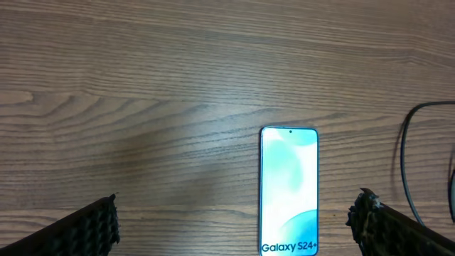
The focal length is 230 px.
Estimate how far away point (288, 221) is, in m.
0.278
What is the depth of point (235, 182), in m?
0.278
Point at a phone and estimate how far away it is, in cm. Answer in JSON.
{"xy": [289, 143], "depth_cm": 28.4}
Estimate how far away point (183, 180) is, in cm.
26.7
